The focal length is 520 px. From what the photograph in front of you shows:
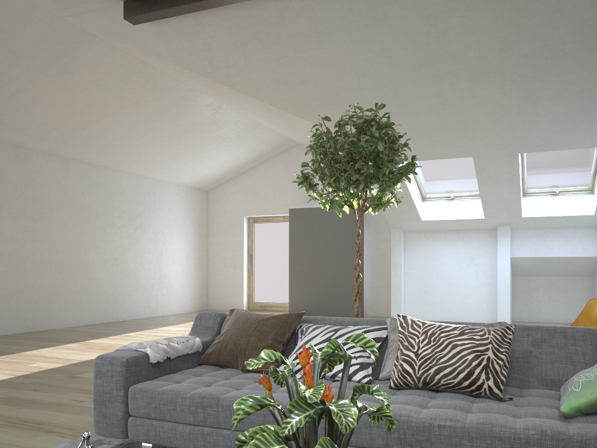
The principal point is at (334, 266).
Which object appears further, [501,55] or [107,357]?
[501,55]

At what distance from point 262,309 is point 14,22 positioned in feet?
24.3

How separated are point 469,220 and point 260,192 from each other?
16.1 ft

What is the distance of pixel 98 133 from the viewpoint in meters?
8.07

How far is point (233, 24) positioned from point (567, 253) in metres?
6.24

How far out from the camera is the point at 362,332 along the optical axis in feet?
8.88

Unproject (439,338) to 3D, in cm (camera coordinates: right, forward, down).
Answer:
(48, 237, 33)

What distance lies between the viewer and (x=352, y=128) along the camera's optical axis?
6.77 metres

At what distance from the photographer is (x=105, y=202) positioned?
922 cm

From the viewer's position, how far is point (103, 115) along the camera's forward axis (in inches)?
302

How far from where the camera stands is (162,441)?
239cm

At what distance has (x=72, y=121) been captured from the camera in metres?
7.52

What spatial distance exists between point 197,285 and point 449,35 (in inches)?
326

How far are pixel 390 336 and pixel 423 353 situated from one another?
0.37 meters

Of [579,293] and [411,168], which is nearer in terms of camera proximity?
[411,168]

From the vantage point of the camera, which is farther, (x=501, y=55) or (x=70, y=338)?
(x=70, y=338)

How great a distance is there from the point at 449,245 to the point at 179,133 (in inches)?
202

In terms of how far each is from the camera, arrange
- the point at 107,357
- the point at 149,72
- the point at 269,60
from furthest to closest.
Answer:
1. the point at 149,72
2. the point at 269,60
3. the point at 107,357

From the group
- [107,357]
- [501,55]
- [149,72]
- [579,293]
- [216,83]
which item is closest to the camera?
[107,357]

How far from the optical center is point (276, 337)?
2.85 m

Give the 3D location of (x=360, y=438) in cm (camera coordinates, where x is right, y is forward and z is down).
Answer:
(10, 203, 67)

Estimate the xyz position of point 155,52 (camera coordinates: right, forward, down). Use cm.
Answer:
(-204, 592, -246)

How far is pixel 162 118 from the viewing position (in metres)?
8.30
